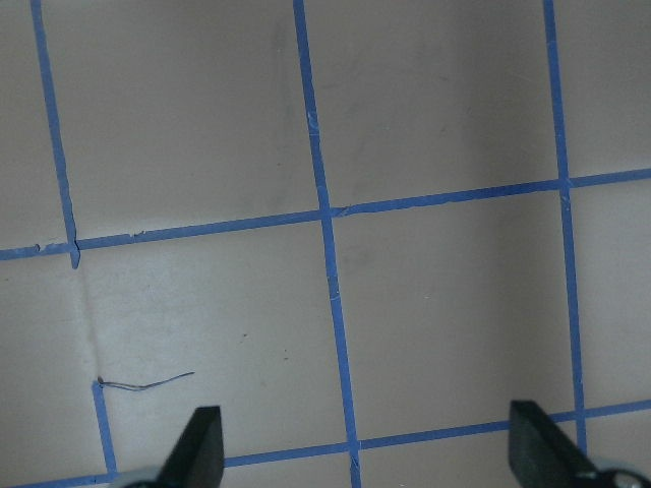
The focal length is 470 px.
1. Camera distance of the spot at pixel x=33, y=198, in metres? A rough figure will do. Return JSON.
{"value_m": 0.45}
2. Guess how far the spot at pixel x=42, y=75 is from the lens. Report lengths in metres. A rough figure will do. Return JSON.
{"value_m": 0.44}
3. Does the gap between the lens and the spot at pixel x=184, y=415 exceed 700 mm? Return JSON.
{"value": false}
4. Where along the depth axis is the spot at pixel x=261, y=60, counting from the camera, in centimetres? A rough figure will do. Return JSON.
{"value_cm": 44}
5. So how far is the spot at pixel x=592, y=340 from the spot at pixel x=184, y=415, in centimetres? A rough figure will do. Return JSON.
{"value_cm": 42}
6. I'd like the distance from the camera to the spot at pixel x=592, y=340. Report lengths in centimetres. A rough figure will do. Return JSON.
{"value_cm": 48}
